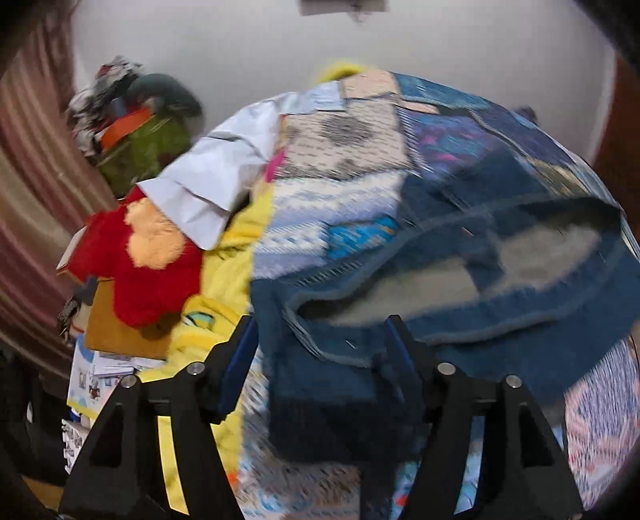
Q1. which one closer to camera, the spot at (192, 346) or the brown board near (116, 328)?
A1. The spot at (192, 346)

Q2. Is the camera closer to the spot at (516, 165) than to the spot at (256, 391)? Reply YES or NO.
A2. NO

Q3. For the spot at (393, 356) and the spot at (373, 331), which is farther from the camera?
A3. The spot at (373, 331)

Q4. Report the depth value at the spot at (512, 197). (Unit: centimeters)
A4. 22.1 centimetres

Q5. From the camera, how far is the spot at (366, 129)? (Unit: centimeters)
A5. 42.6 centimetres

